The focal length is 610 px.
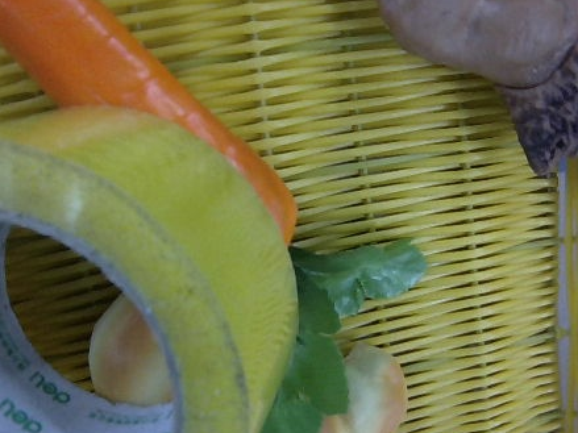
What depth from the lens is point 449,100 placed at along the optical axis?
22.2 centimetres

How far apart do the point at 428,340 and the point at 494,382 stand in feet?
0.136

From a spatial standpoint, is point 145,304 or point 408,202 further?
point 408,202

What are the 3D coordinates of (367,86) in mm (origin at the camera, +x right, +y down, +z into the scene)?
(27, -45, 213)

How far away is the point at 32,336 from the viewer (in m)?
0.207

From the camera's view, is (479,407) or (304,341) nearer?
(304,341)

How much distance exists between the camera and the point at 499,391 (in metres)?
0.268

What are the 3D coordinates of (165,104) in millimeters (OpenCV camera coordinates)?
(-35, -31, 171)

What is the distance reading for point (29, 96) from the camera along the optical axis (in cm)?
18.7

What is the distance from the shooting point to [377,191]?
226 millimetres

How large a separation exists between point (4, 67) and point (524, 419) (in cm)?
25.3

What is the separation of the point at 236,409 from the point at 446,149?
0.136 metres

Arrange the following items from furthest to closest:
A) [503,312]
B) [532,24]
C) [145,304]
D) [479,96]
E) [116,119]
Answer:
1. [503,312]
2. [479,96]
3. [532,24]
4. [116,119]
5. [145,304]

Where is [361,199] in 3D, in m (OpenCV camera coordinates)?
(0.027, -0.006, 0.228)

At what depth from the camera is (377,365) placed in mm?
228

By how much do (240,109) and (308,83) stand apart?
2.5cm

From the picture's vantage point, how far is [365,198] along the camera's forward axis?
0.226m

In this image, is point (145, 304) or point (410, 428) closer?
point (145, 304)

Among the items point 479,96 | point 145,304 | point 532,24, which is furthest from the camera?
point 479,96

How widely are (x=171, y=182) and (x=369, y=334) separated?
0.445 feet

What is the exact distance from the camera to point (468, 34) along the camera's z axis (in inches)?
7.38

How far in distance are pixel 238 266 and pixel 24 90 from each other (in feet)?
0.313

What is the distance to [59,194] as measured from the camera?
12.0cm
